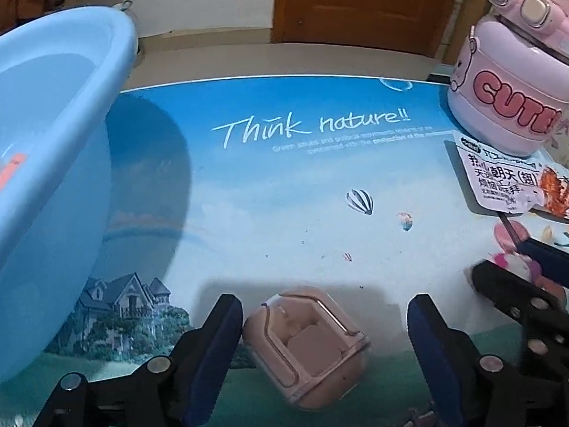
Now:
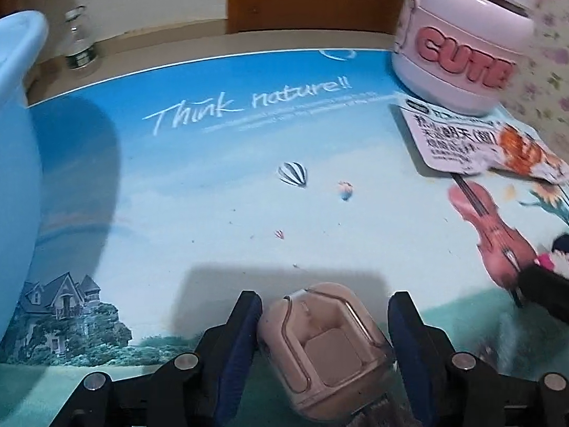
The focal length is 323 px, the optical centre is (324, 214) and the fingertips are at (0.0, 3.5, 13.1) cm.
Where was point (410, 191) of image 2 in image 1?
[462, 227]
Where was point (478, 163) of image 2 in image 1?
[522, 204]
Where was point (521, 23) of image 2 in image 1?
out of view
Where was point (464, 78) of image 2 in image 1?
[515, 122]
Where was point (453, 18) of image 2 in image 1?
[510, 66]
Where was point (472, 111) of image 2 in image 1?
[518, 153]
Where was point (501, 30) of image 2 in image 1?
[552, 80]
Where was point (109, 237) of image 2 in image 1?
[180, 243]
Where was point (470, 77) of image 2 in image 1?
[520, 122]
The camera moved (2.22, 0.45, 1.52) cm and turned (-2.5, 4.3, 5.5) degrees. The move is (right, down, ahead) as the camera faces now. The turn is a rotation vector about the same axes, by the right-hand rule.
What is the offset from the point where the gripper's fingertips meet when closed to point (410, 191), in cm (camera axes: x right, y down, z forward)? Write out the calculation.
In image 1: (462, 227)
Lens distortion: too large to triangulate
Depth by eye ≈ 18.0 cm
Right of the camera = (x - centre x) × depth / focal length = (410 - 324) × 18.0 / 323 = 4.8 cm
Down from the camera = (y - centre y) × depth / focal length = (191 - 214) × 18.0 / 323 = -1.3 cm
From the fingertips = (right, down, depth) - fingertips = (4.8, -1.3, 18.0) - (0.0, 3.5, 13.1) = (4.8, -4.8, 4.9) cm
Is that point where the fingertips would close? no
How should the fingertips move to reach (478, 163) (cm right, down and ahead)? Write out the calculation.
In image 1: (522, 204)
Lens distortion: too large to triangulate
Depth by eye ≈ 19.5 cm
Right of the camera ≈ 10.2 cm
Down from the camera ≈ -3.4 cm
From the fingertips = (right, down, depth) - fingertips = (10.2, -3.4, 19.5) - (0.0, 3.5, 13.1) = (10.2, -6.9, 6.4) cm
Is that point where the fingertips would close? no
